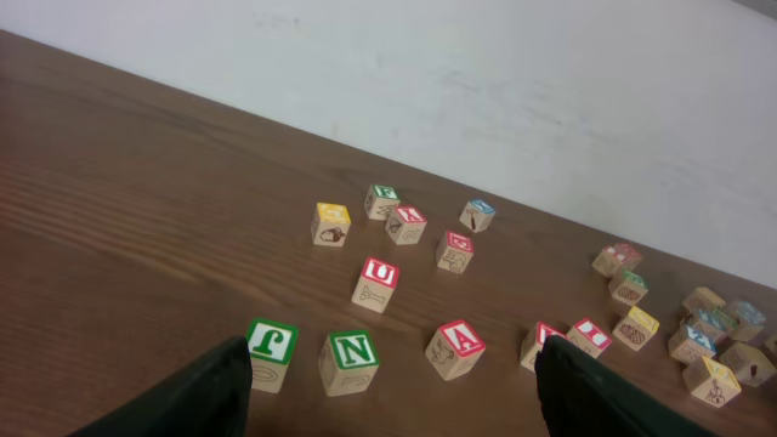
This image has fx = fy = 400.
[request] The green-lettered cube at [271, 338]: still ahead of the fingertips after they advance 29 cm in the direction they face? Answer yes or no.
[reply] no
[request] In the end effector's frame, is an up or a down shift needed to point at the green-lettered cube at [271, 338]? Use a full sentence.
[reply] In the gripper's own frame, pointing straight at the green-lettered cube at [271, 338] requires the gripper to move down.
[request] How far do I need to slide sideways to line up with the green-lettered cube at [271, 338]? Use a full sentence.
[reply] To be in line with the green-lettered cube at [271, 338], the fingertips should slide 7.5 cm to the left.
